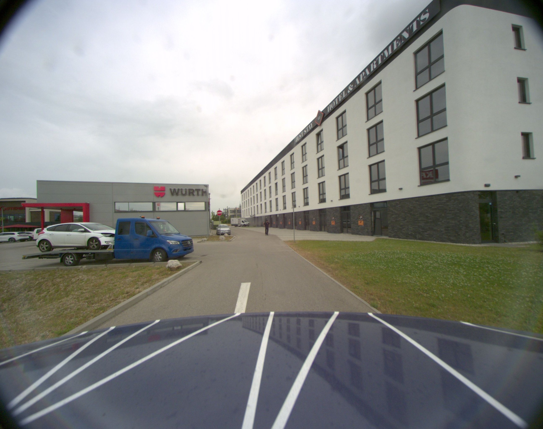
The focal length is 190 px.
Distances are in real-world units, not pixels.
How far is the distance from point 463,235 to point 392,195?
16.2 feet

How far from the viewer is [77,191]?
20323 millimetres

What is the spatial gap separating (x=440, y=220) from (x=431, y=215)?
0.60 metres

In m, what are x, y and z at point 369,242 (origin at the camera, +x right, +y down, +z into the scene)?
(6.89, 1.83, 13.56)

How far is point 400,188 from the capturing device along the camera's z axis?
13.8 metres

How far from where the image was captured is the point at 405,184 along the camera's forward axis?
526 inches

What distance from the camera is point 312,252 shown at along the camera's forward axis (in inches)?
408

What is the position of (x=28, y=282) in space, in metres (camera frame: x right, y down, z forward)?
(-9.66, 2.60, 7.55)

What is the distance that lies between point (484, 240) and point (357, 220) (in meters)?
8.02

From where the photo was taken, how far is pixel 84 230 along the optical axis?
9.51m

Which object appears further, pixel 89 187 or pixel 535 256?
pixel 89 187

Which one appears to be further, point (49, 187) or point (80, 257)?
point (49, 187)

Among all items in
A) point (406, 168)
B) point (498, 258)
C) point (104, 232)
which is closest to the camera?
point (498, 258)

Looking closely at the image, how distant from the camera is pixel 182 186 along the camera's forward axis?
77.2ft

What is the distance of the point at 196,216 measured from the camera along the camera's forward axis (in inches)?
942

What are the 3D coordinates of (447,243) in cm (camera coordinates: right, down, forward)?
(1014, 155, 1105)

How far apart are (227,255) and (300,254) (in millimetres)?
4339

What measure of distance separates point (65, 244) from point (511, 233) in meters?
23.4

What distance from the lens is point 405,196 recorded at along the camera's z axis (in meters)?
13.4

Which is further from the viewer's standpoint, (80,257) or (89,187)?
(89,187)

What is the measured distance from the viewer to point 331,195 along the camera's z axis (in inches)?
851

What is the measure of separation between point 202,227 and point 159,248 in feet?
51.4

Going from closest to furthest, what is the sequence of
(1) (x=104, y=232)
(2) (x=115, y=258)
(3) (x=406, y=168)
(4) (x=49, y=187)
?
(2) (x=115, y=258)
(1) (x=104, y=232)
(3) (x=406, y=168)
(4) (x=49, y=187)
